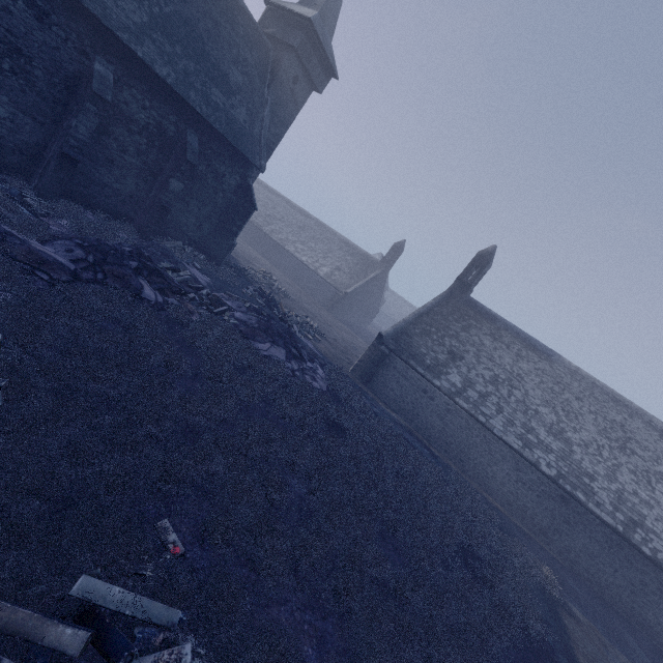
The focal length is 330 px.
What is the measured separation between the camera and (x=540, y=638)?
9.30 metres

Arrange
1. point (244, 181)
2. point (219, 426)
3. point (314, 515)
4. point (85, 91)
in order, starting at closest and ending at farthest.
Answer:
point (314, 515) < point (219, 426) < point (85, 91) < point (244, 181)

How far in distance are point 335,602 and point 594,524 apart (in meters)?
16.5

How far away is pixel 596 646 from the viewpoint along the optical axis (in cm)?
1096

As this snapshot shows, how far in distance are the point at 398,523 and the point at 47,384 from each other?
861 centimetres

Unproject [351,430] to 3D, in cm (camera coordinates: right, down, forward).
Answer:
(81, 399, 1336)

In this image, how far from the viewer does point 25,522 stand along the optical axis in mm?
3953

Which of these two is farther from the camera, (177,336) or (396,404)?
(396,404)

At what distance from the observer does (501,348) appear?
873 inches

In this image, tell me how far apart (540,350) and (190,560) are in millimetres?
24288

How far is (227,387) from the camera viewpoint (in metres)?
9.67

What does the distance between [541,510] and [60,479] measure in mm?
20157

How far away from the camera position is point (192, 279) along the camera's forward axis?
16156 millimetres

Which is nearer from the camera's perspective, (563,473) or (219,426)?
(219,426)

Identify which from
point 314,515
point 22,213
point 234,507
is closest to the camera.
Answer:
point 234,507

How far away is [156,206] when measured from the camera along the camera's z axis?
54.6 ft

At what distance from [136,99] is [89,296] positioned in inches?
412

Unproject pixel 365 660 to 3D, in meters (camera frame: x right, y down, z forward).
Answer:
(0.54, 5.29, 5.33)

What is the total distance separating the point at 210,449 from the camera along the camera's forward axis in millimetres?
6961

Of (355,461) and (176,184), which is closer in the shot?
(355,461)

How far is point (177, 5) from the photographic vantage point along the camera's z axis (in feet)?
48.1

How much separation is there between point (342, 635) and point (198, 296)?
12.3m

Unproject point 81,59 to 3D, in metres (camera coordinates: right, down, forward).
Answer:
(-9.32, -10.13, 12.34)
